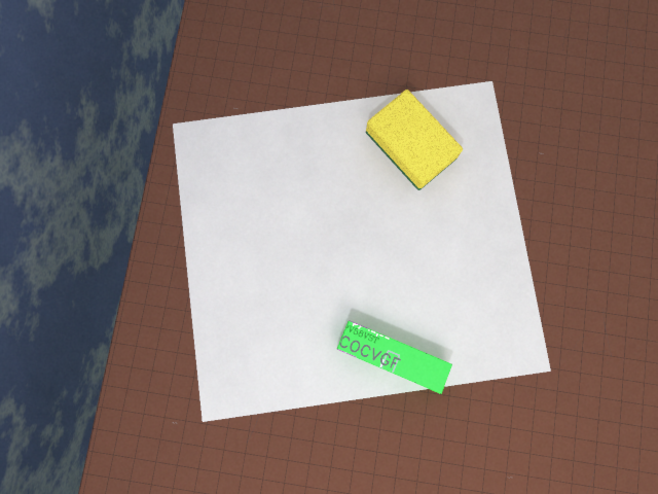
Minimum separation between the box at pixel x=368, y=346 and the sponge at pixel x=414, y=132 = 155 mm
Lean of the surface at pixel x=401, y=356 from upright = 90 degrees
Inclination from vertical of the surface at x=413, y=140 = 90 degrees
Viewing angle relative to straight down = 10 degrees
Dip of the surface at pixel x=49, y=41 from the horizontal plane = 90 degrees
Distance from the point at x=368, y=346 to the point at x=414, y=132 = 220 mm
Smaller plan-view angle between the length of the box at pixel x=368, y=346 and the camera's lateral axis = 23 degrees
